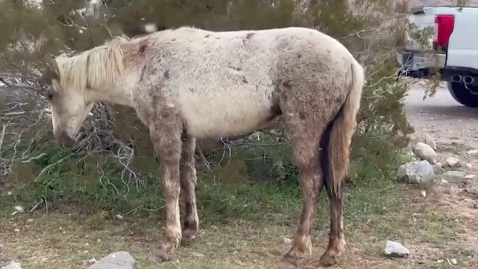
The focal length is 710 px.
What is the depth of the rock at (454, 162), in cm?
800.8
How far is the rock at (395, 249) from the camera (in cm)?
529.3
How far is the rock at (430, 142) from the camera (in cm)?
883.6
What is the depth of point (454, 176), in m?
7.43
